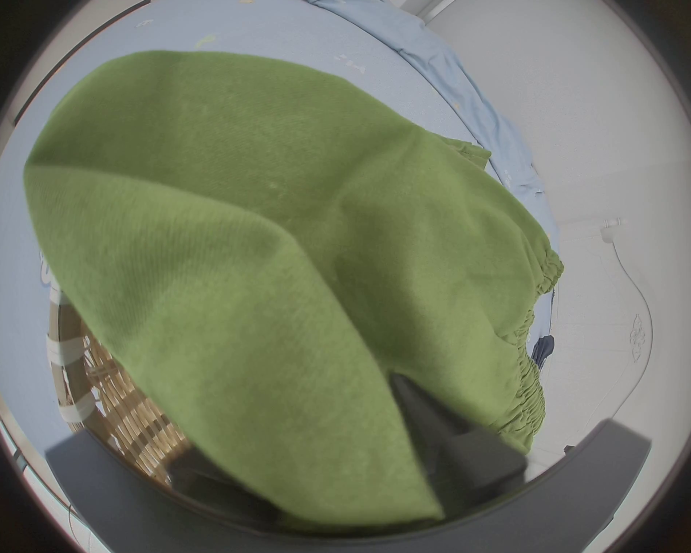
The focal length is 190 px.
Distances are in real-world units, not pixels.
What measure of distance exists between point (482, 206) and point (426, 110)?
30.9cm

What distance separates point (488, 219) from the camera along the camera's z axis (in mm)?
82

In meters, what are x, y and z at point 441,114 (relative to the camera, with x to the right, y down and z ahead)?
(0.185, -0.315, 0.270)

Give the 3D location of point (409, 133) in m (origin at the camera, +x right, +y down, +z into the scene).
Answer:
(0.028, -0.063, 0.068)

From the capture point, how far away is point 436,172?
7.3 cm

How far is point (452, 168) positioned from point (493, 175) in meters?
0.462

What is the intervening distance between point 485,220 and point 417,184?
0.045m

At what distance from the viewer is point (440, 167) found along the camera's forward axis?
74 millimetres

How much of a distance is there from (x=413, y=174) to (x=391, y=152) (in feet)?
0.042

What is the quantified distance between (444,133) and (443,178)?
1.015 ft

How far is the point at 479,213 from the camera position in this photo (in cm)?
8.3

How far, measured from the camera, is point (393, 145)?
68 millimetres

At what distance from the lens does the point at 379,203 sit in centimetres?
7.3

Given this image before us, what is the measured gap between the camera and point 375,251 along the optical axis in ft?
0.256

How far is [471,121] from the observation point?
316 mm

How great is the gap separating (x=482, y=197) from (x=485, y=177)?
0.53 inches

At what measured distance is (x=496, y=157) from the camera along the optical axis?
35.4cm

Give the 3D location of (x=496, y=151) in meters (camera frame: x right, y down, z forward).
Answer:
(0.388, -0.325, 0.348)
